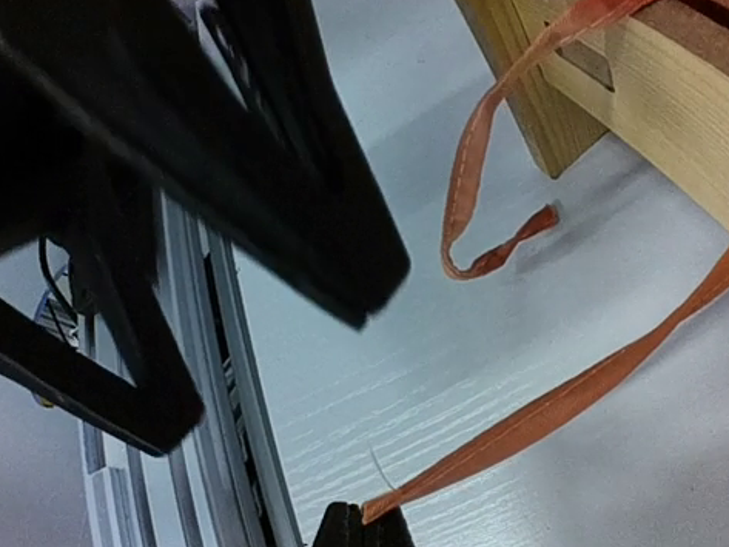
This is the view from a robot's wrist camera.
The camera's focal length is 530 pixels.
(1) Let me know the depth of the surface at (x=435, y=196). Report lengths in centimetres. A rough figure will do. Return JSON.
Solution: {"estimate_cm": 21}
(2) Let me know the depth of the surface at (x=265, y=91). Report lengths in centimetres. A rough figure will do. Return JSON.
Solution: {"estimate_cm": 8}
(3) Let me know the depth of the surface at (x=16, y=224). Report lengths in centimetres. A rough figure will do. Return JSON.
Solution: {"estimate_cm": 10}
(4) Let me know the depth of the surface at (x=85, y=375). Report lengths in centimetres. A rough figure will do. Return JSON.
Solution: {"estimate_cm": 9}
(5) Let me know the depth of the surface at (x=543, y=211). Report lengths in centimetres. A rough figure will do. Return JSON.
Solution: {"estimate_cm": 18}
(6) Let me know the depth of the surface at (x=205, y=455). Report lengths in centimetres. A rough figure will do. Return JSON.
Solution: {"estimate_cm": 21}
